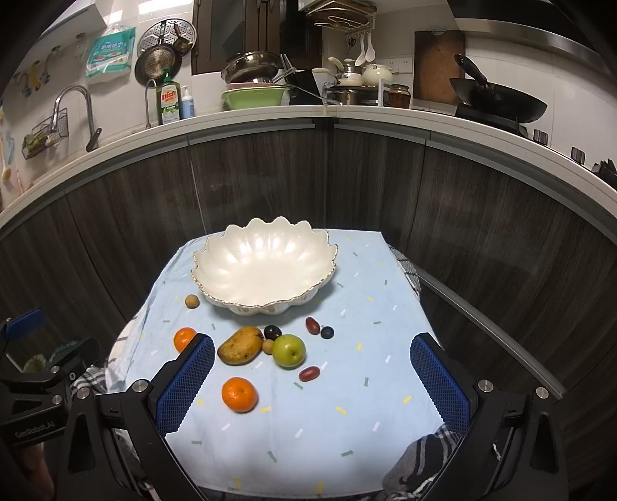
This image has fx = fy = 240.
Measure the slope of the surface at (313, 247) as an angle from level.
approximately 52°
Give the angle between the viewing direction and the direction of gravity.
approximately 57°
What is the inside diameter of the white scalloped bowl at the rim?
approximately 0.267 m
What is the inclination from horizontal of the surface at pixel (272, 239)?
approximately 45°
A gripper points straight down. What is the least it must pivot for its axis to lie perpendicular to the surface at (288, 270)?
approximately 1°
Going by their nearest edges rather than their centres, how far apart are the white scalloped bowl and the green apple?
approximately 0.043 m
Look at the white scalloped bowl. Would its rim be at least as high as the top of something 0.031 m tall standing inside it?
yes
